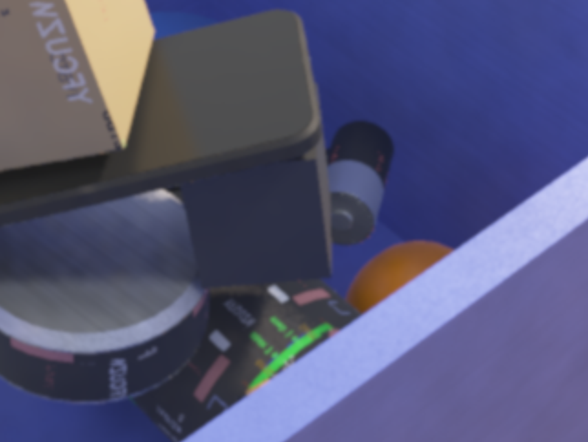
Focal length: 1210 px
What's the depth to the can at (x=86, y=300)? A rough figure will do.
39 cm.

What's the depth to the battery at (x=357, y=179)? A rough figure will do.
46 cm.

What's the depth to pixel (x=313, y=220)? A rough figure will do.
38 cm.

